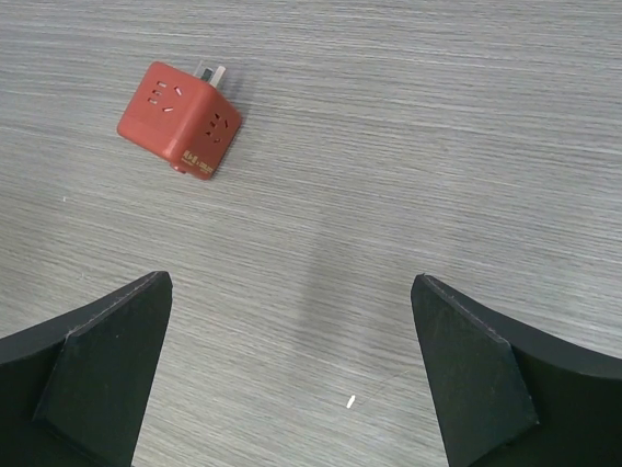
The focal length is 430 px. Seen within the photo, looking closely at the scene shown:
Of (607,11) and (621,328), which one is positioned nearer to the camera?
(621,328)

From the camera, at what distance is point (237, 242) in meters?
0.31

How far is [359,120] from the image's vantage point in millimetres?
302

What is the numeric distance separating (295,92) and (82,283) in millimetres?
227

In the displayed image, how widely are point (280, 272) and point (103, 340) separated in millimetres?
205

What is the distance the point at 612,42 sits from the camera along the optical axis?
0.884ft

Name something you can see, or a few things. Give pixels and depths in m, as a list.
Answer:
- small reddish-brown plug cube (180, 118): 0.272 m

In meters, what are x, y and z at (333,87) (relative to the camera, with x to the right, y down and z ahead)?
(0.016, -0.106, 0.311)

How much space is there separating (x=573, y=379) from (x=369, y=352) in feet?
0.72

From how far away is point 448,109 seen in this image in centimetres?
28.8

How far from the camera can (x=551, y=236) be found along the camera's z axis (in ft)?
0.86

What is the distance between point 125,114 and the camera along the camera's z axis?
11.19 inches

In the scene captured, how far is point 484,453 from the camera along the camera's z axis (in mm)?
93

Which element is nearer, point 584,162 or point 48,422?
point 48,422

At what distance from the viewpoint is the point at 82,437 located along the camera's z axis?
0.288ft

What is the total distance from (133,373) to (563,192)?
0.848 ft

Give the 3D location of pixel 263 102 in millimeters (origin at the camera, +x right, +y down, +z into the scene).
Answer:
(-36, -99, 323)

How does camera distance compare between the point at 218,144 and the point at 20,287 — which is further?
the point at 20,287
